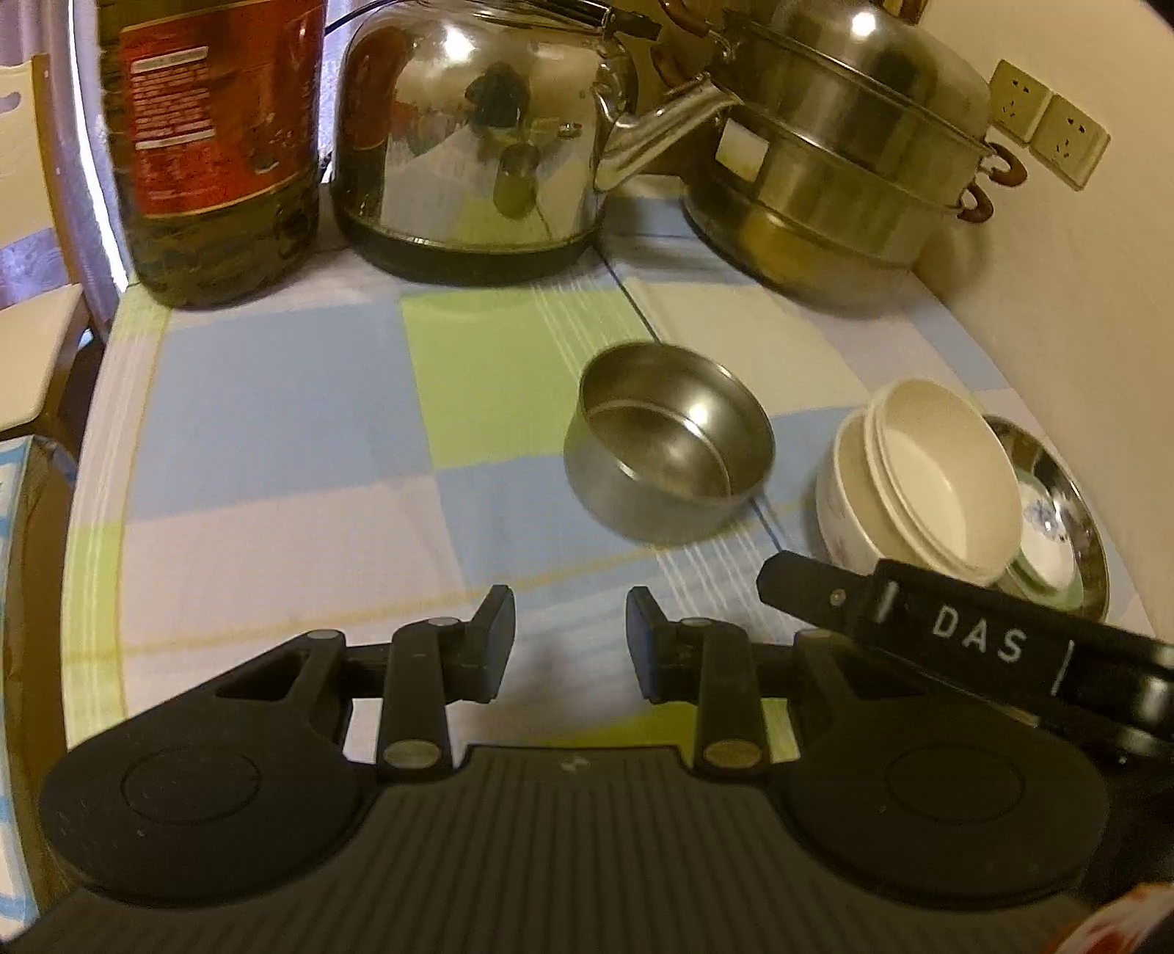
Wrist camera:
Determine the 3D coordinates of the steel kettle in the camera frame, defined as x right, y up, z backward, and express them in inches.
(-2.6, 8.2, -11.9)
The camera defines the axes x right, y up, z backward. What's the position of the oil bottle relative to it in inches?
(-8.2, 7.4, -9.1)
